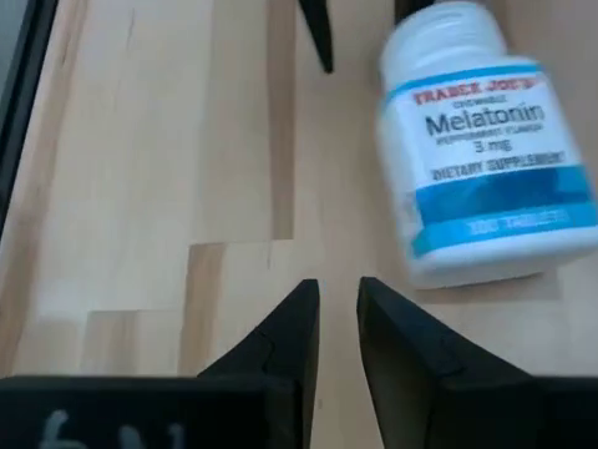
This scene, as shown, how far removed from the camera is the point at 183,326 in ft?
0.507

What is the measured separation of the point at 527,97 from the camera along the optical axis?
0.365 feet

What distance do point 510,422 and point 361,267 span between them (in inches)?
4.17

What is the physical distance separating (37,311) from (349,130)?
0.152 meters

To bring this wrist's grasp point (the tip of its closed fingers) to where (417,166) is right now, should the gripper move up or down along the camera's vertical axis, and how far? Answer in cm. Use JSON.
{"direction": "up", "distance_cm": 3.5}

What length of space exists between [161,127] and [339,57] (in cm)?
8.7

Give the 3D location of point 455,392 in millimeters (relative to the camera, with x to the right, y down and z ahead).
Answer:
(20, 22, 52)

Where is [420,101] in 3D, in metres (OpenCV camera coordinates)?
(0.035, -0.035, 0.115)

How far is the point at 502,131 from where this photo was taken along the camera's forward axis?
108mm

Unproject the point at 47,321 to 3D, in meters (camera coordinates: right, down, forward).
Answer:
(-0.105, 0.041, 0.169)

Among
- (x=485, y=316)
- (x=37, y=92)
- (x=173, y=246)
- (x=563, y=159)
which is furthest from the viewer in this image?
(x=37, y=92)

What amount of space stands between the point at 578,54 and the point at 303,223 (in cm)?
12.4

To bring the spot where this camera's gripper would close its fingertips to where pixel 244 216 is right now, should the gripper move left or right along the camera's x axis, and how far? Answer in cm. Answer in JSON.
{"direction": "left", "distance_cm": 3.4}

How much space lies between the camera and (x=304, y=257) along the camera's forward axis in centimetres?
15.2

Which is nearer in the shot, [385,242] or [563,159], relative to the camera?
[563,159]

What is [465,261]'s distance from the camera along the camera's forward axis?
104mm

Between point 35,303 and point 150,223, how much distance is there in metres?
0.060

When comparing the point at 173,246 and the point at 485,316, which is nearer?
the point at 485,316

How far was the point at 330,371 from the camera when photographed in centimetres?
13.8

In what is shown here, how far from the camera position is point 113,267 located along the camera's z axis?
17.0 cm

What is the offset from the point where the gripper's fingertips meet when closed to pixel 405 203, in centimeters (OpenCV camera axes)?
(1.7, -2.5, 0.3)

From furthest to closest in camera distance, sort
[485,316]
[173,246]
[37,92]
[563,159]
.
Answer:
[37,92] → [173,246] → [485,316] → [563,159]

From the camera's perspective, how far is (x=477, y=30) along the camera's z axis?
0.122 m

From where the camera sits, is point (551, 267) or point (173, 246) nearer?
point (551, 267)

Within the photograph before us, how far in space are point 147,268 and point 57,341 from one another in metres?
0.047

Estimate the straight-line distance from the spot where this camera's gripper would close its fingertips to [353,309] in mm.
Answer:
36

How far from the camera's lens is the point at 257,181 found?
0.549 feet
